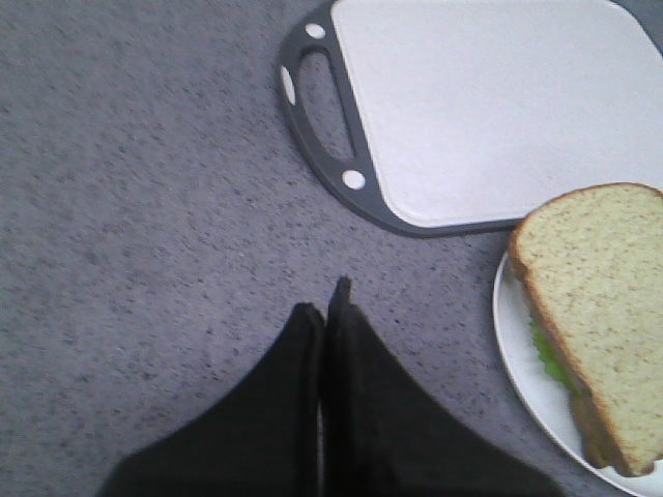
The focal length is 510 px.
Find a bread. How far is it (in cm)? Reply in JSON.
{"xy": [585, 254], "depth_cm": 28.8}
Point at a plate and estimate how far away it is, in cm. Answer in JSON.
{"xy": [542, 393], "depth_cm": 29.3}
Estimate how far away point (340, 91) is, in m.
0.405
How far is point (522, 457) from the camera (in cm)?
28.4
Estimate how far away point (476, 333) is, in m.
0.319
